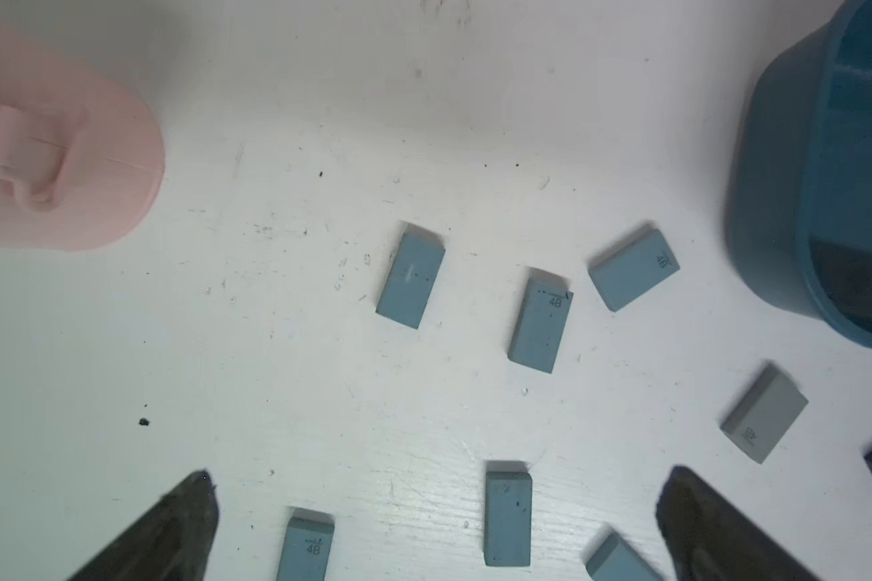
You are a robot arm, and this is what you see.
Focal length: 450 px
Looking at the picture, what's the actual width of the blue eraser located at (642, 265)? Answer in inches. No need to be exact.
1 inch
Quick question, how long is the blue eraser located at (642, 265)? Answer in inches. No need to be exact.
2 inches
Let me know the length of the gray eraser located at (771, 404). Answer in inches. No need to be exact.
2 inches
What distance separates the gray eraser located at (771, 404) from the blue eraser located at (642, 265)? Answer in inches. No need to be exact.
4 inches
What depth does the camera see the gray eraser located at (771, 404) at? Answer in inches. No need to be exact.
10 inches
Can you tell how far the blue eraser located at (642, 265) is from the camera? Answer in inches. No need to be exact.
10 inches
